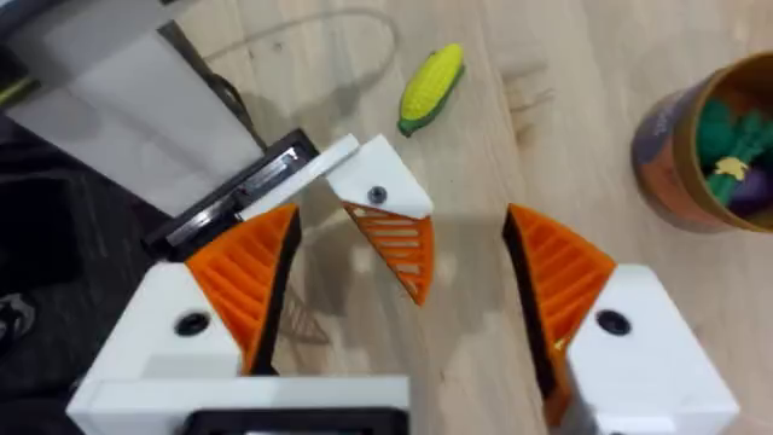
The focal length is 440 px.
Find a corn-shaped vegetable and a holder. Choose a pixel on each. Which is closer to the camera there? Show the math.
Corn-shaped vegetable: at (431, 83), depth ≈ 38.9 cm
Holder: at (679, 163), depth ≈ 34.4 cm
Compare the depths: 34.4 < 38.9
Closer: holder
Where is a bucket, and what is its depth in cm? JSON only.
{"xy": [713, 144], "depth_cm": 36.9}
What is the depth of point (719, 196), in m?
0.365
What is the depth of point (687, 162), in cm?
33.4
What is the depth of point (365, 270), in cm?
42.2
